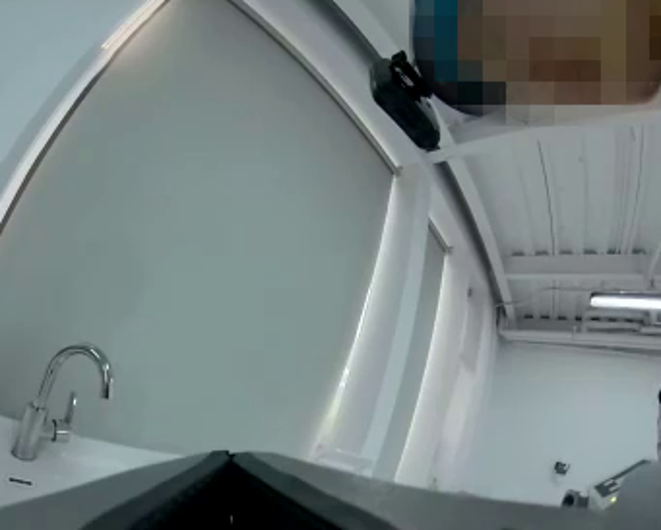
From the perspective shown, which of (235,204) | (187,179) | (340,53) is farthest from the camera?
(340,53)

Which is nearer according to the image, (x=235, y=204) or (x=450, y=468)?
(x=235, y=204)

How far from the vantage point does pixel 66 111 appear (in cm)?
56.0

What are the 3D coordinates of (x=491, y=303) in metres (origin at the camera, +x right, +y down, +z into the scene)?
(1.982, 0.415, 3.607)

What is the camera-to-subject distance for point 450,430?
2.75 meters

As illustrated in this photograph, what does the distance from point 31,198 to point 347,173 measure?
1.45 meters

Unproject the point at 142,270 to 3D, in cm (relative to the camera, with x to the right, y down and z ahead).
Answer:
(-51.8, 0.3, 70.4)

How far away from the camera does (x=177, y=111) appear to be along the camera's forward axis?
2.789 feet

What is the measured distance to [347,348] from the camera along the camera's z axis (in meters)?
1.52

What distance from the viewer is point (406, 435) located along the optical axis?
215.2 centimetres

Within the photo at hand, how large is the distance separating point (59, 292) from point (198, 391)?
0.53 m

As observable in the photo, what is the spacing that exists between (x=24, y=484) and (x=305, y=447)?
1.19 m

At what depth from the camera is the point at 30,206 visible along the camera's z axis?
18.60 inches

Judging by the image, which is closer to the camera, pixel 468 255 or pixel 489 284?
pixel 468 255

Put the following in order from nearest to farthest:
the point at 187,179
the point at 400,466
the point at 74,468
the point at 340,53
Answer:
the point at 74,468, the point at 187,179, the point at 340,53, the point at 400,466

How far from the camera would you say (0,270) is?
40.0 cm

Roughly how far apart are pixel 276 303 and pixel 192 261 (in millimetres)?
391

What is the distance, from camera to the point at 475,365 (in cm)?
306.7

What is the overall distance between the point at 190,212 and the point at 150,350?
0.45 metres

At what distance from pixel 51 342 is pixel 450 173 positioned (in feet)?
9.22

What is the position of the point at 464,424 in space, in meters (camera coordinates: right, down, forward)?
(1.469, 1.545, 2.814)

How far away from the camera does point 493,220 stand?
2.93 m

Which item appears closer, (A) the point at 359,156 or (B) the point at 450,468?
(A) the point at 359,156
